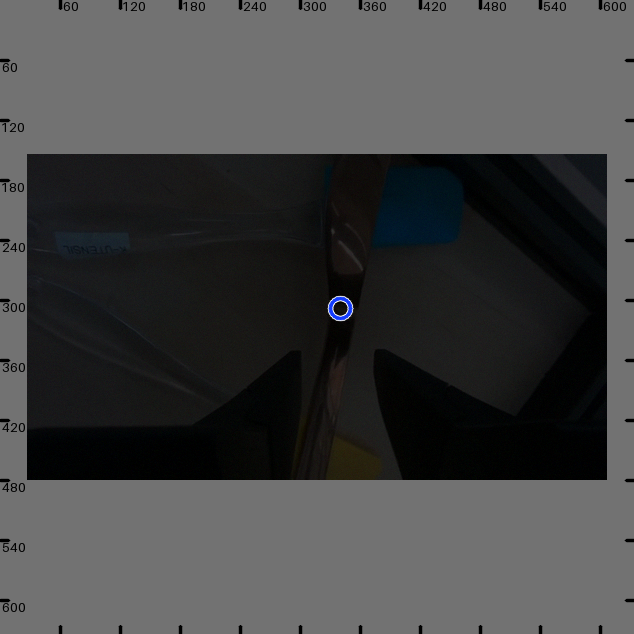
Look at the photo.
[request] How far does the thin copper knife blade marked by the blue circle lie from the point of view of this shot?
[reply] 11.5 centimetres.
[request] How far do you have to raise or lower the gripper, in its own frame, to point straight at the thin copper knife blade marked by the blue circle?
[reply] Up by 1.8 centimetres.
